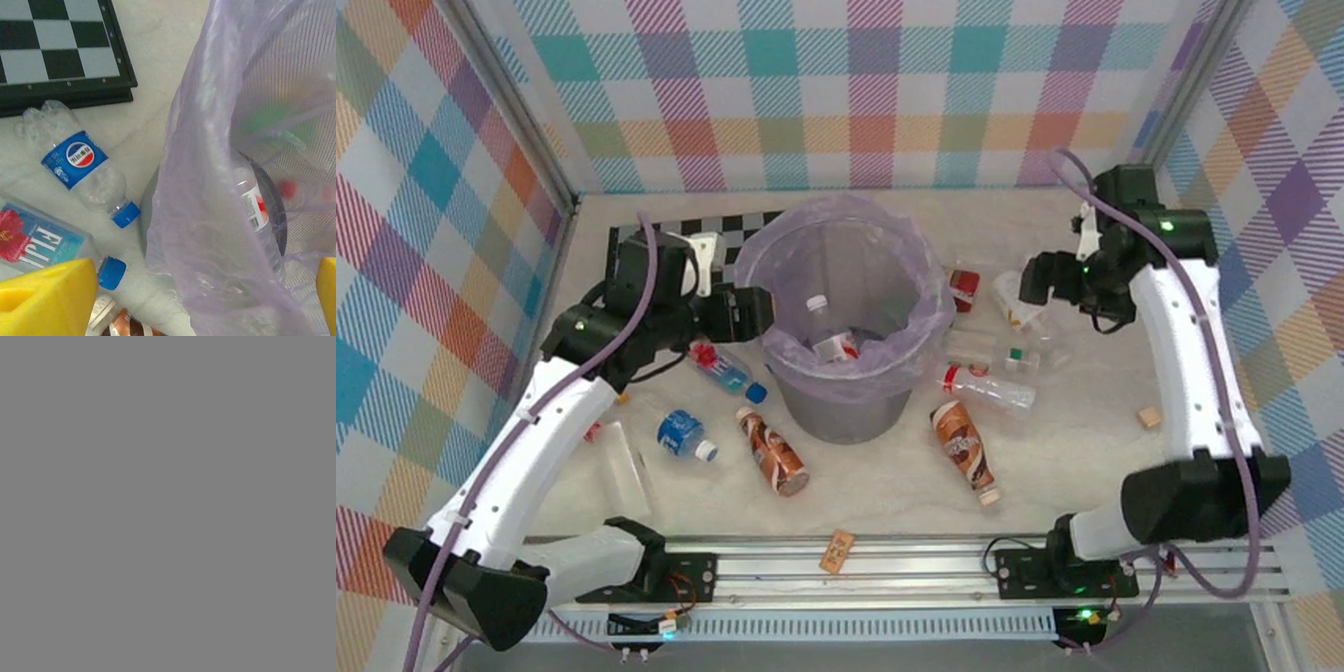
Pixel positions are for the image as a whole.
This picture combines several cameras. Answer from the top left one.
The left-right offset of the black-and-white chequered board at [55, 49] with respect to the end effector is 18 cm to the left.
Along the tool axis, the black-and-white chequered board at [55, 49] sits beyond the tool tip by 28 cm.
